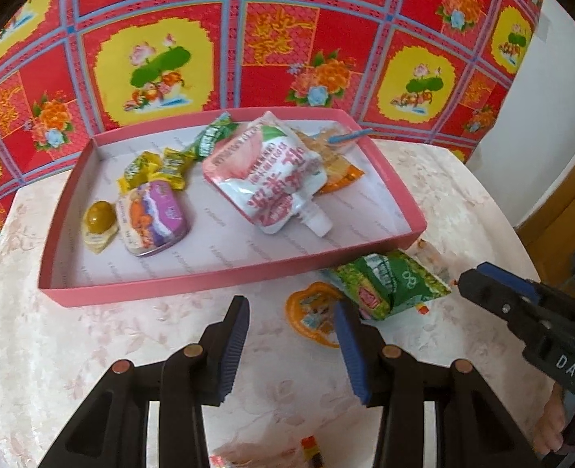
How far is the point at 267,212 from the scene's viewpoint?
0.562 ft

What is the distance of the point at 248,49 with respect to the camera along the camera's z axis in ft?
0.580

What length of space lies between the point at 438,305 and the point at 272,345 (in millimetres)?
131

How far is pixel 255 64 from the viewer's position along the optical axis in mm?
191

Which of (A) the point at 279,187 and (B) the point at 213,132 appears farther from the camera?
(B) the point at 213,132

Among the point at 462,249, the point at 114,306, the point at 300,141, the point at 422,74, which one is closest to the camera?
the point at 114,306

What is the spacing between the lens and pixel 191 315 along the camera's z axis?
13.9cm

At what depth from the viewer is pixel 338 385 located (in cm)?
12.5

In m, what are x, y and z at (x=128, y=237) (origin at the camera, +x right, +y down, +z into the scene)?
(-0.107, 0.002, 0.144)

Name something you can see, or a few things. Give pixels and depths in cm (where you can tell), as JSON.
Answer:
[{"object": "green snack packet", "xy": [385, 283], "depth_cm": 13.4}, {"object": "purple tin", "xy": [155, 217], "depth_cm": 15.4}, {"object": "red-and-yellow patterned cloth", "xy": [300, 42], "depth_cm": 18.0}, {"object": "pink tray", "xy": [235, 279], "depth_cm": 14.2}, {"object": "orange jelly cup", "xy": [312, 311]}, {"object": "white-and-pink spout pouch", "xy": [271, 176], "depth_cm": 16.3}]

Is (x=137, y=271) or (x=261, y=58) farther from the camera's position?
(x=261, y=58)

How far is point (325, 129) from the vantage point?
24.0cm

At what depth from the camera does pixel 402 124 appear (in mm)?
286

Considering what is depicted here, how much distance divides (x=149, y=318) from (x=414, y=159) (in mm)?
316

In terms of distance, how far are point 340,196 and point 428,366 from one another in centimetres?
16.4

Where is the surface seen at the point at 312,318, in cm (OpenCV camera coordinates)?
(1.4, 4.7, 13.3)

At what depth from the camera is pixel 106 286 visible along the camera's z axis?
0.110 meters

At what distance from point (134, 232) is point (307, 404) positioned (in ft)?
0.501
